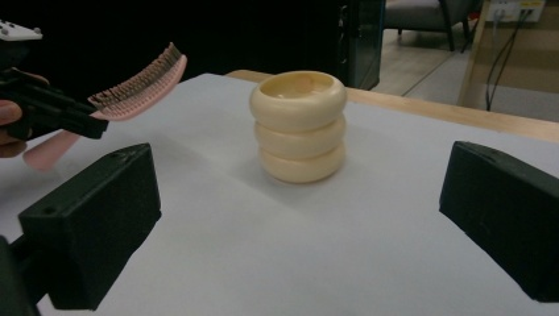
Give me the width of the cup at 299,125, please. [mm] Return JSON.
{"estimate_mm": 95}
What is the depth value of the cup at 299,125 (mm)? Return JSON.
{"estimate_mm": 276}
